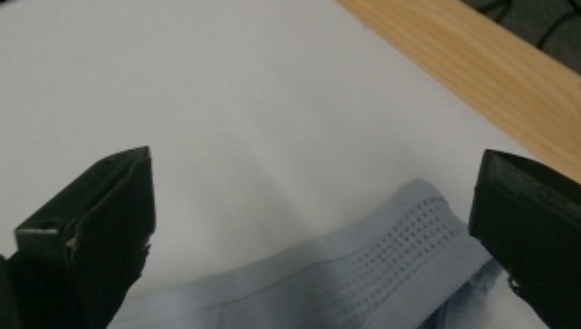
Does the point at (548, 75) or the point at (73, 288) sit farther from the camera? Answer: the point at (548, 75)
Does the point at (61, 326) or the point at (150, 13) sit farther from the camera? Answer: the point at (150, 13)
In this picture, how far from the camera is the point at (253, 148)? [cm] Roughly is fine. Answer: 22 centimetres
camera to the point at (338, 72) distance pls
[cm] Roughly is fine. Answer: 25 centimetres
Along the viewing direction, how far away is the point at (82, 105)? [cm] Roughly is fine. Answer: 24 centimetres
